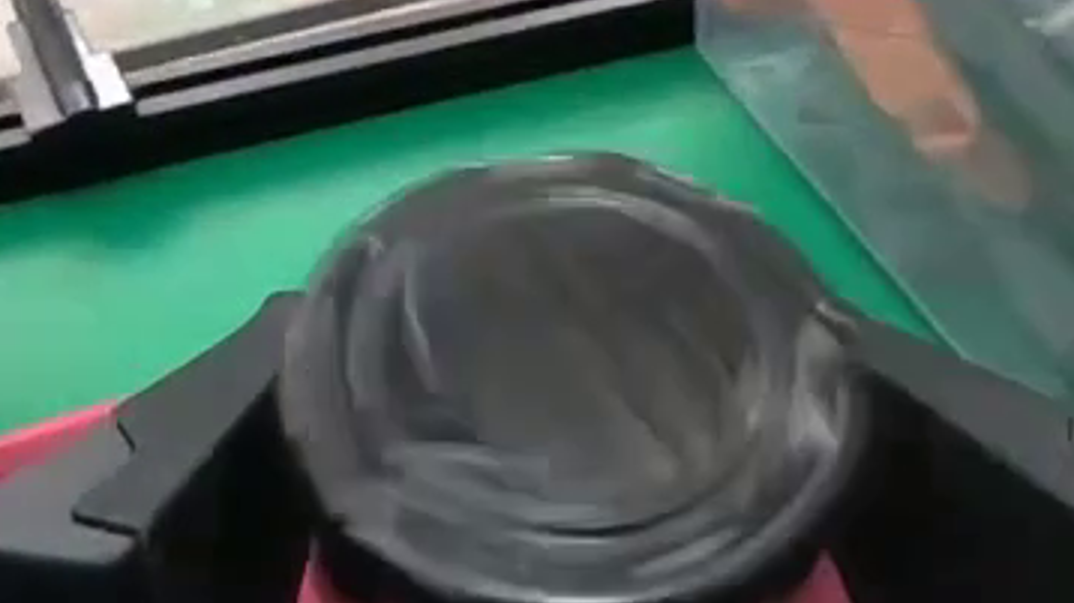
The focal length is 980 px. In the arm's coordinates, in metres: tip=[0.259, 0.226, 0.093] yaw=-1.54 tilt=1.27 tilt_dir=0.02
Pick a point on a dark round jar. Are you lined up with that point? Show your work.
Dark round jar: pixel (562, 373)
Spot straight below the gripper: (552, 343)
Error right in the image ≈ -0.003 m
Error up in the image ≈ -0.024 m
Image right, in the arm's axes = (cos(yaw), sin(yaw)) = (cos(-1.54), sin(-1.54)) = (0.031, -1.000)
Image up, in the arm's axes = (-sin(yaw), cos(yaw)) = (1.000, 0.031)
Move = error right × image right + error up × image up = -0.003 × (0.031, -1.000) + (-0.024) × (1.000, 0.031) = (-0.024, 0.002) m
Target = tip + move = (0.259, 0.226) + (-0.024, 0.002) = (0.235, 0.228) m
Distance to move = √((-0.024)² + 0.002²) = 0.024 m
Lined up (within 0.02 m)? 0.024 ≥ 0.02, so no
